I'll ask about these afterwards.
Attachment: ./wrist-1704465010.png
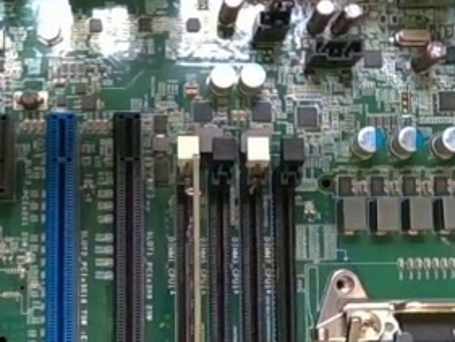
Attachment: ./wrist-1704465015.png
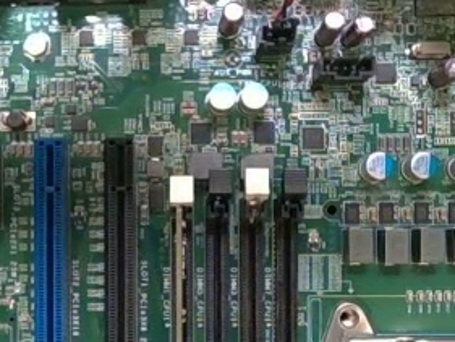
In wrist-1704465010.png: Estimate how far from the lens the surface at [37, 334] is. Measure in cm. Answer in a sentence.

I'd say 19.1 centimetres.

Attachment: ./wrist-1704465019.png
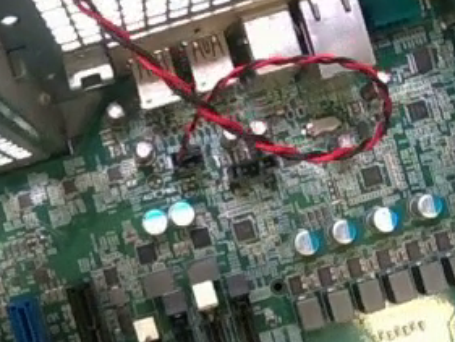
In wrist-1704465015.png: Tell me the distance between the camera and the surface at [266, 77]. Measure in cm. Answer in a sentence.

I'd say 20.0 centimetres.

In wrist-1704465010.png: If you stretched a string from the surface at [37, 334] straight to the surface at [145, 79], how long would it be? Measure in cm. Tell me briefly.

Just about 8.9 centimetres.

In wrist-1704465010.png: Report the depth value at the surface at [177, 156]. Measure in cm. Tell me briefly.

Maybe 18.7 centimetres.

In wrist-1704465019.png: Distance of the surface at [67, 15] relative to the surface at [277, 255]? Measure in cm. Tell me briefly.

Somewhere around 10.6 centimetres.

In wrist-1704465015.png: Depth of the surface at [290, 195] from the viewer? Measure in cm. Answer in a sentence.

Its depth is about 17.9 centimetres.

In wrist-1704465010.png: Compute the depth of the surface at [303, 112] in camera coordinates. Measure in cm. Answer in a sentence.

It's about 21.4 centimetres away.

